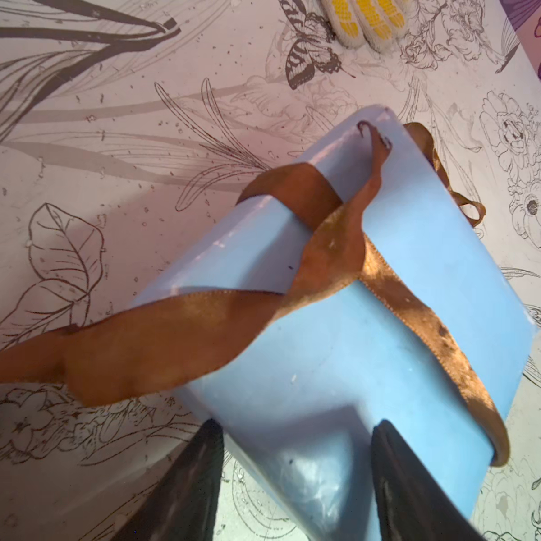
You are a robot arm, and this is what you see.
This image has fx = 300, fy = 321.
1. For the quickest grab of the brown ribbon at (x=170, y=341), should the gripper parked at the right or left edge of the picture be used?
left
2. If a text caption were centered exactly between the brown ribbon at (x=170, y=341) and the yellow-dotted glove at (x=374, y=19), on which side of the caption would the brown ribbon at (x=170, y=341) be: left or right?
left
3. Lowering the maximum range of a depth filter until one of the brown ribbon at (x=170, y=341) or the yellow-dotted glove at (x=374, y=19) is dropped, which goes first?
the yellow-dotted glove
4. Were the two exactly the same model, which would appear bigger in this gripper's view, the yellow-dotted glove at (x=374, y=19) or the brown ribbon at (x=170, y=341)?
the brown ribbon
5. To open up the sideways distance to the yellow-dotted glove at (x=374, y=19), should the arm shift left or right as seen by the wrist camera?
left
